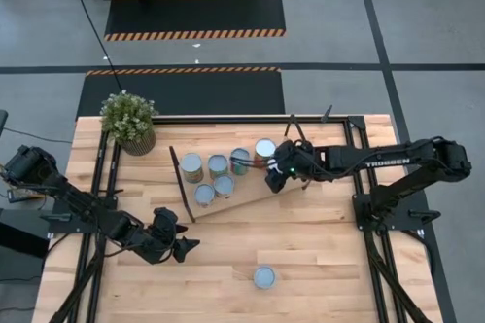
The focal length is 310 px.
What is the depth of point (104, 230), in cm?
75.3
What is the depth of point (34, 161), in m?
0.692
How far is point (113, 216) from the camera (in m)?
0.765
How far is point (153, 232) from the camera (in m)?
0.841
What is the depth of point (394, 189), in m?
0.855
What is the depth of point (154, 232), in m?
0.839
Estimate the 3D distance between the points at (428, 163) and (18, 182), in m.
0.890
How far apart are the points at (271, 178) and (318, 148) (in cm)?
15.6
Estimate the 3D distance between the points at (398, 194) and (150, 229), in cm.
68.4
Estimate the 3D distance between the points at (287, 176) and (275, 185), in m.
0.054
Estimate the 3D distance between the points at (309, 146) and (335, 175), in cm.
18.8
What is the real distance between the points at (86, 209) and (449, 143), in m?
0.850
